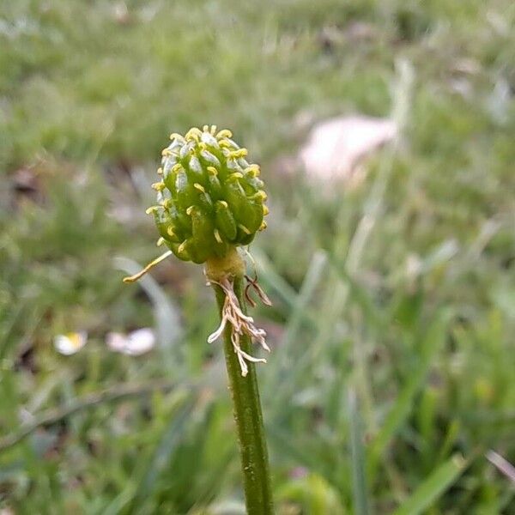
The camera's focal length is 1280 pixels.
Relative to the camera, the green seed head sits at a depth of 91 mm.
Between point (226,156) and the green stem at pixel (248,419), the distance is 19 mm.
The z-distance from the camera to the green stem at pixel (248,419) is 95 mm.
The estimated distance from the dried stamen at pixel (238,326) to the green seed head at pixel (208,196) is 10 mm.
